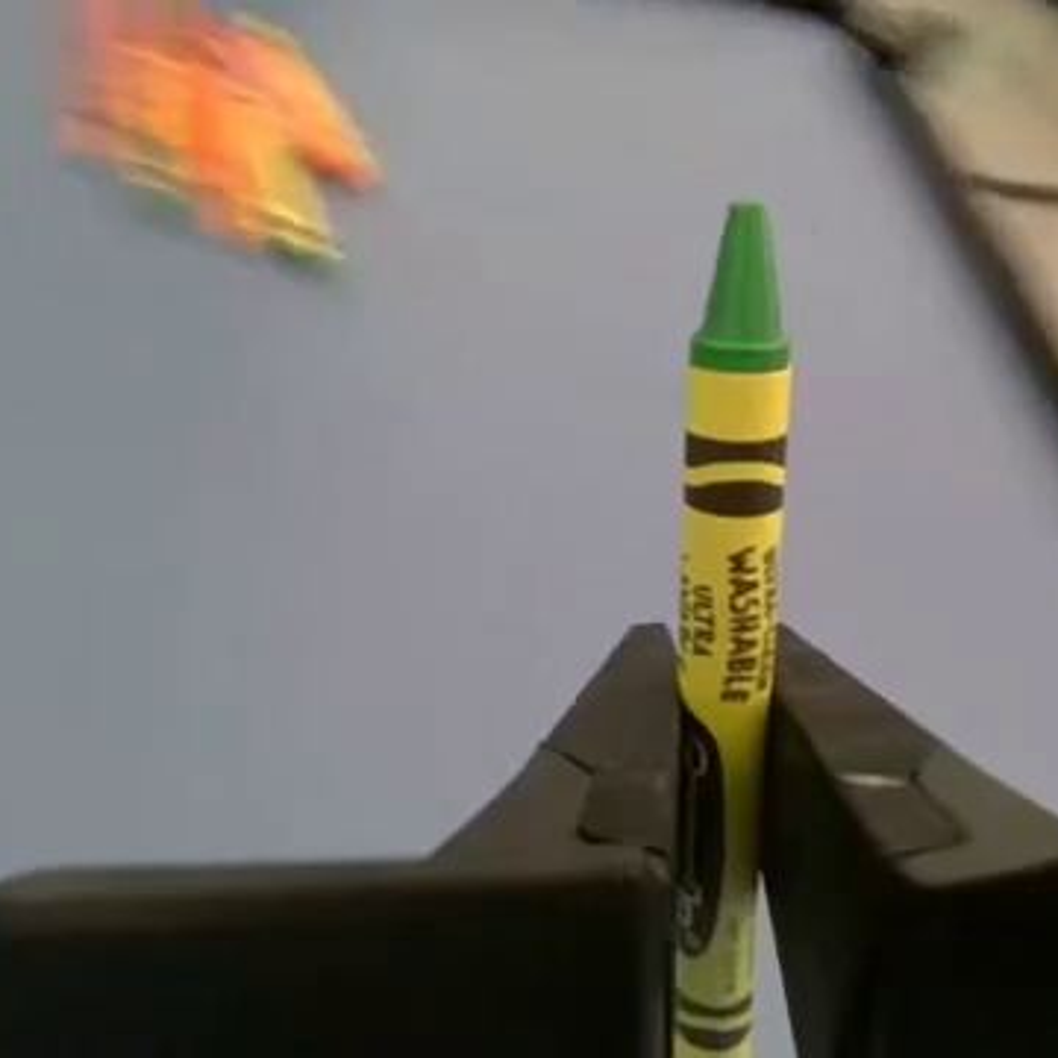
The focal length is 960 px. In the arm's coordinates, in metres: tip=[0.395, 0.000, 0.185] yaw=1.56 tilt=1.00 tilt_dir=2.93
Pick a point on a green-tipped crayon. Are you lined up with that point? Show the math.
Green-tipped crayon: at (733, 468)
Going straight down, the gripper lands at: (446, 971)
Error right in the picture ≈ -0.011 m (measured parallel to the ground, though from here the point appears right of the landing spot)
Error up in the picture ≈ 0.004 m
Picture right, in the arm's axes = (cos(yaw), sin(yaw)) = (cos(1.56), sin(1.56)) = (0.011, 1.000)
Picture up, in the arm's axes = (-sin(yaw), cos(yaw)) = (-1.000, 0.011)
Move = error right × picture right + error up × picture up = -0.011 × (0.011, 1.000) + 0.004 × (-1.000, 0.011) = (-0.004, -0.011) m
Target = tip + move = (0.395, 0.000) + (-0.004, -0.011) = (0.391, -0.011) m
Distance to move = √((-0.004)² + (-0.011)²) = 0.012 m
Lined up (within 0.02 m)? 0.012 < 0.02, so yes
